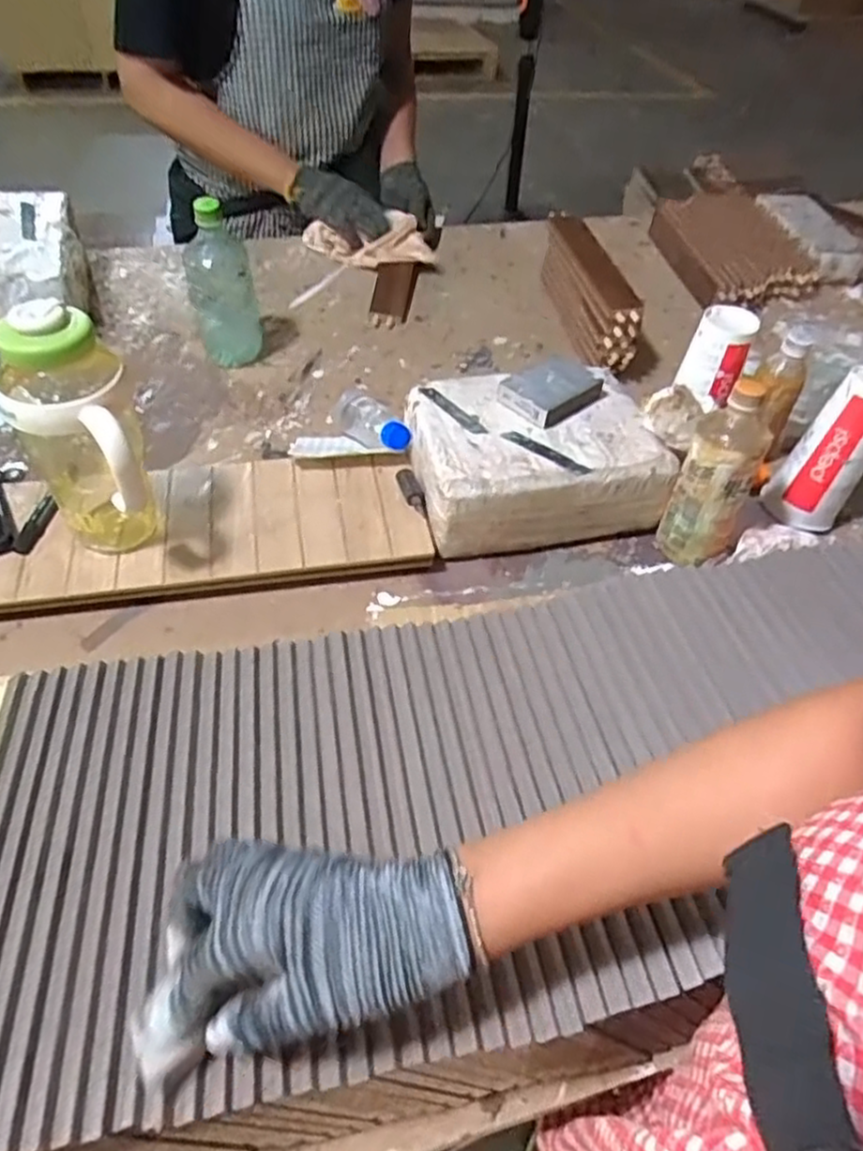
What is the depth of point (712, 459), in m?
0.708
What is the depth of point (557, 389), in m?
0.804
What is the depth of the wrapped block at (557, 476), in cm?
82.0
